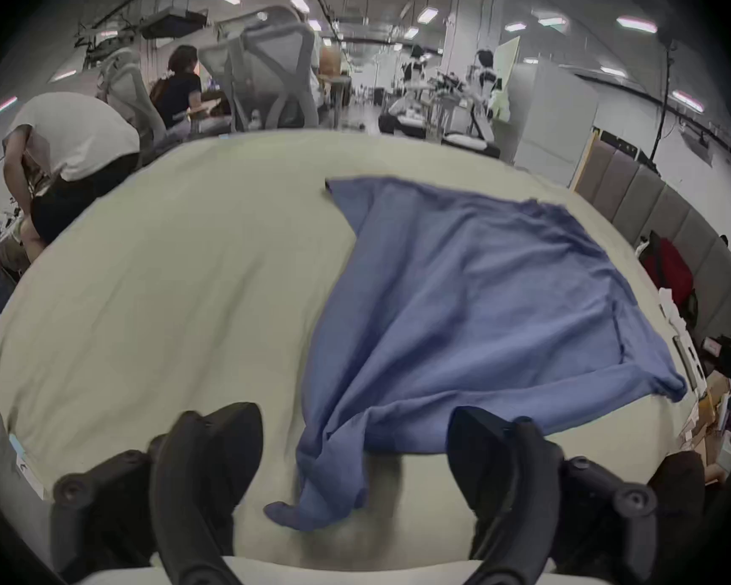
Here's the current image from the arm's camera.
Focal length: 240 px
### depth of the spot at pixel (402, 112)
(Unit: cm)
287.0 cm

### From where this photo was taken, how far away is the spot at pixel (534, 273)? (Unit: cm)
28.0 cm

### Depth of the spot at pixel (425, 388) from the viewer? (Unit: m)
0.162 m

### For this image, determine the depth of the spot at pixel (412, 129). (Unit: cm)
287.5 cm

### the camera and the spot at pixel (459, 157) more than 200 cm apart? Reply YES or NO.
NO

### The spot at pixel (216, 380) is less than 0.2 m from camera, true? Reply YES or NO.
YES

